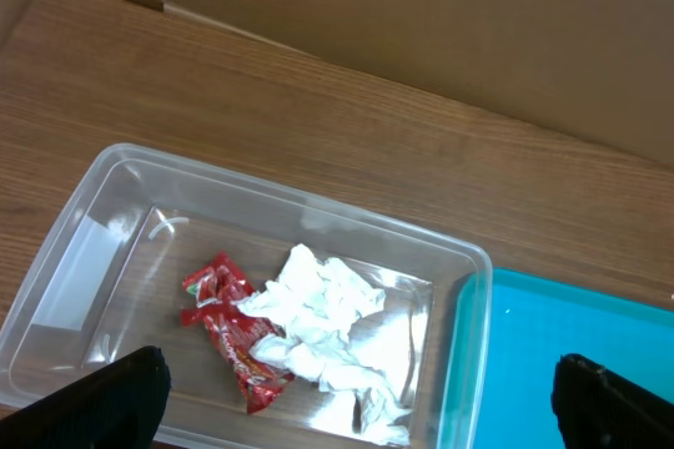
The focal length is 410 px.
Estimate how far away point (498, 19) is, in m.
0.39
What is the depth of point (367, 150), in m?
0.46
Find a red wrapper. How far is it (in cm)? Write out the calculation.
Location: (217, 286)
Endpoints: (194, 274), (282, 392)
Size in the image = √((282 - 194)² + (392 - 274)²) = 147 px
Actual size ≈ 12.5 cm
Depth = focal length · actual size / size in the image = 410 · 12.5 / 147 = 34.9 cm
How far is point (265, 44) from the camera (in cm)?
47.9
